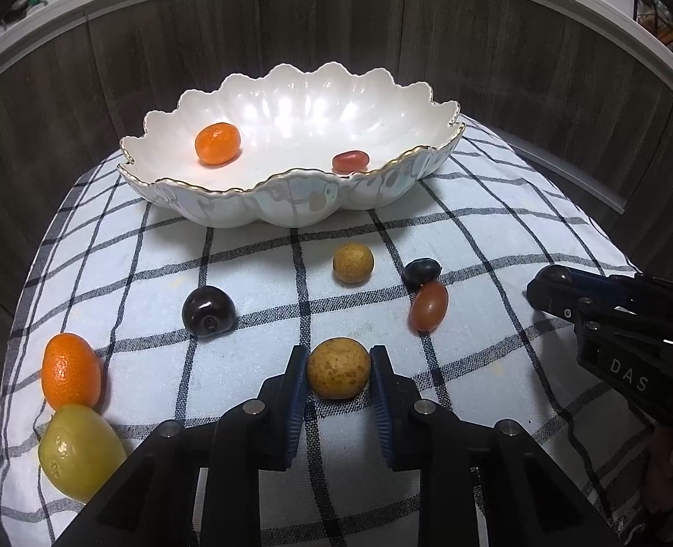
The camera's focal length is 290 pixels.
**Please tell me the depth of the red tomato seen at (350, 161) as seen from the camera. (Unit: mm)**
214 millimeters

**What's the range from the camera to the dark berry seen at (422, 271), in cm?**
14.9 centimeters

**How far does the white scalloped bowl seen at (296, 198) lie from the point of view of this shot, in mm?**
127 millimeters

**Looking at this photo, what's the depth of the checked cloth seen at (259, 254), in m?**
0.177 meters

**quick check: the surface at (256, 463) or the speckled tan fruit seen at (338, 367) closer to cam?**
the surface at (256, 463)

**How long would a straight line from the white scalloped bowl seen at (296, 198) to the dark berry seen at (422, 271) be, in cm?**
7.6 centimeters

